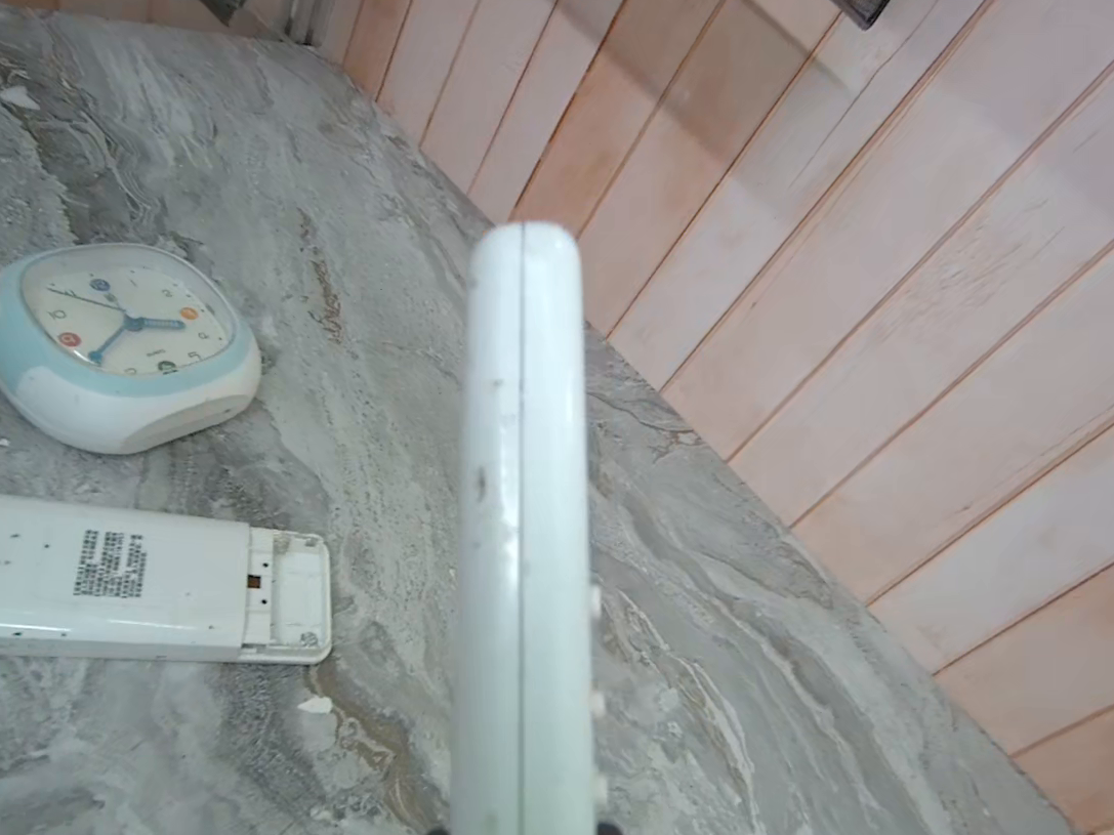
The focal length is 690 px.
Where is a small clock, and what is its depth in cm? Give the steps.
Position in the image: (117, 345)
Edges: (81, 246), (153, 446)
Apparent size = sqrt((153 - 81)**2 + (446 - 246)**2) = 213 px
Physical size ~ 9.6 cm
Distance from the camera = focal length * physical size / apparent size = 690 * 9.6 / 213 = 31.1 cm
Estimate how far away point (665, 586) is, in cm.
41.4
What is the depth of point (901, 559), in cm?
51.1
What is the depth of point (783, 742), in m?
0.382
